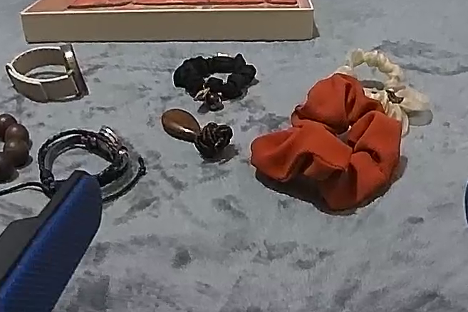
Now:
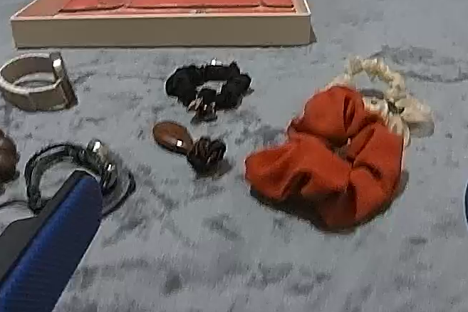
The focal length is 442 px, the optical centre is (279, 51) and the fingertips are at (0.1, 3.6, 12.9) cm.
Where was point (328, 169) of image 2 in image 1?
[330, 152]
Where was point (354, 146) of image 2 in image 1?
[355, 131]
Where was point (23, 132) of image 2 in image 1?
[36, 121]
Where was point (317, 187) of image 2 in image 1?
[319, 168]
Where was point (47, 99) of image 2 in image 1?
[58, 89]
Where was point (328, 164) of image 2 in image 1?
[329, 147]
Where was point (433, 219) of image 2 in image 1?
[429, 200]
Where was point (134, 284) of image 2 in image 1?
[145, 259]
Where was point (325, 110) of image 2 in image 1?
[327, 97]
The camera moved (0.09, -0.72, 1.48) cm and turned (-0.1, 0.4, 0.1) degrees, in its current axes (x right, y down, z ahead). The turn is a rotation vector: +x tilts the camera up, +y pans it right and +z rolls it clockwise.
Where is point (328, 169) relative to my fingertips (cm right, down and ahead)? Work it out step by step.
Match in image 1: (330, 152)
Lens distortion: too large to triangulate
Depth by eye: about 22.1 cm
Right of the camera: about 2.5 cm
Down from the camera: about 6.1 cm
From the fingertips = (right, down, depth) - fingertips = (2.5, 6.1, 22.1) - (0.1, 3.6, 12.9) = (2.4, 2.5, 9.2) cm
Between the fingers? no
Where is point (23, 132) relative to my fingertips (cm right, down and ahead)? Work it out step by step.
Match in image 1: (36, 121)
Lens distortion: too large to triangulate
Depth by eye: about 29.4 cm
Right of the camera: about -19.6 cm
Down from the camera: about 6.3 cm
From the fingertips = (right, down, depth) - fingertips = (-19.6, 6.3, 29.4) - (0.1, 3.6, 12.9) = (-19.7, 2.7, 16.5) cm
Between the fingers? no
